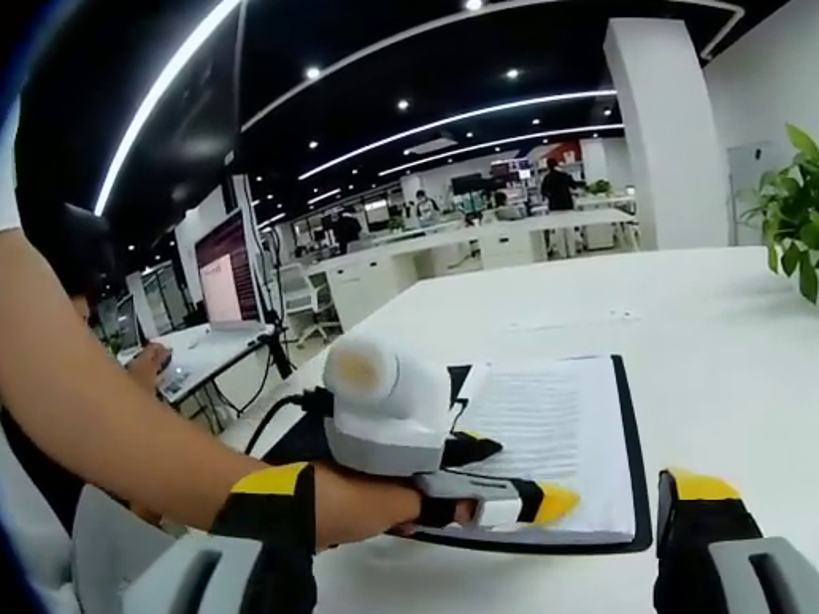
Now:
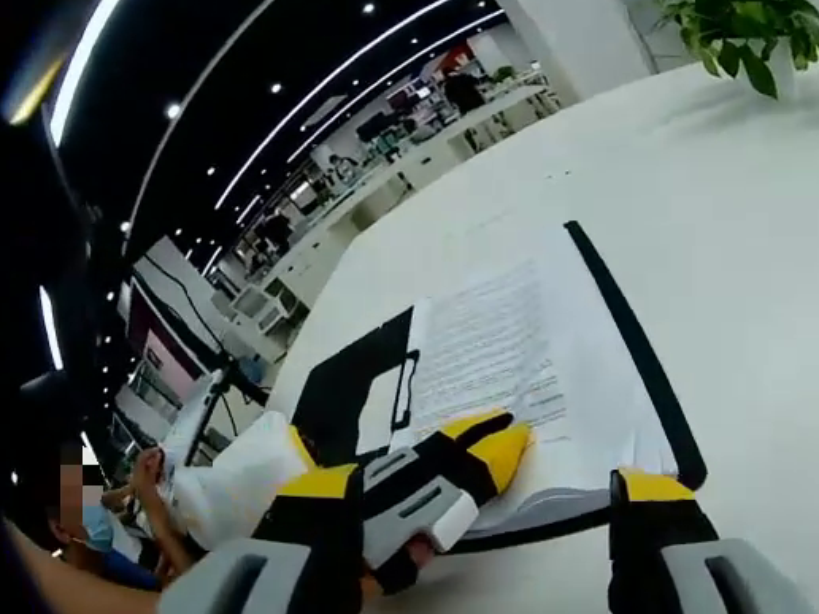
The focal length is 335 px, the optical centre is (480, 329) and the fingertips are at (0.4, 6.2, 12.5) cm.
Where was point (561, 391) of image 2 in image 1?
[576, 464]
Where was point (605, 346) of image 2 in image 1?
[613, 449]
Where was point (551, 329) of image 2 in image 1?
[579, 425]
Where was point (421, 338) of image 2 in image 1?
[472, 392]
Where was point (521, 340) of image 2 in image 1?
[553, 422]
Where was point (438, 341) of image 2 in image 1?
[486, 400]
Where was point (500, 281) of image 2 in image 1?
[548, 377]
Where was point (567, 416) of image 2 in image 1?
[574, 480]
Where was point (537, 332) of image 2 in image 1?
[567, 422]
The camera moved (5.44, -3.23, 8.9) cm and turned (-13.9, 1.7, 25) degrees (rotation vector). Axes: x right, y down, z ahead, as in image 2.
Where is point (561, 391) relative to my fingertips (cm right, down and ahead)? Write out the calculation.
In image 1: (576, 464)
Lens distortion: too large to triangulate
Depth: about 21.8 cm
Right of the camera = (x - centre x) * depth / focal length = (561 - 480) * 21.8 / 335 = 5.3 cm
Down from the camera = (y - centre y) * depth / focal length = (391 - 329) * 21.8 / 335 = 4.0 cm
From the fingertips = (right, down, depth) - fingertips = (5.3, 4.0, 21.8) - (0.4, 6.2, 12.5) = (4.9, -2.2, 9.3) cm
Between the fingers? no
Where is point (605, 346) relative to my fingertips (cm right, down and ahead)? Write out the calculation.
In image 1: (613, 449)
Lens distortion: too large to triangulate
Depth: about 22.1 cm
Right of the camera: about 8.7 cm
Down from the camera: about 1.2 cm
From the fingertips = (right, down, depth) - fingertips = (8.7, 1.2, 22.1) - (0.4, 6.2, 12.5) = (8.3, -5.0, 9.6) cm
Between the fingers? no
